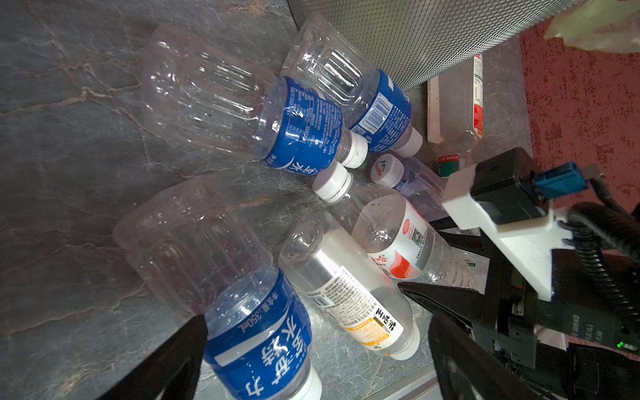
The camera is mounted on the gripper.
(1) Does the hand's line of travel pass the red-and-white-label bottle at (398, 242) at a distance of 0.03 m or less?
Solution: no
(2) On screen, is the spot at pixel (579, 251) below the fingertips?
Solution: No.
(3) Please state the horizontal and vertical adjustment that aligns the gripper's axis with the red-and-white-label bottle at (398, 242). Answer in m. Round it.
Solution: You'd move 0.07 m to the right and 0.03 m down.
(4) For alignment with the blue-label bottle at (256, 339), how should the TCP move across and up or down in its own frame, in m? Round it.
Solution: The in-plane displacement from the gripper axis to the blue-label bottle at (256, 339) amounts to 0.03 m to the left and 0.03 m down.
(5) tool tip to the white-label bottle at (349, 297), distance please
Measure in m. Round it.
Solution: Something like 0.08 m.
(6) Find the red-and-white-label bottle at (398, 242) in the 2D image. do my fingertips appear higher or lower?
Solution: In the 2D image, the fingertips appear lower than the red-and-white-label bottle at (398, 242).
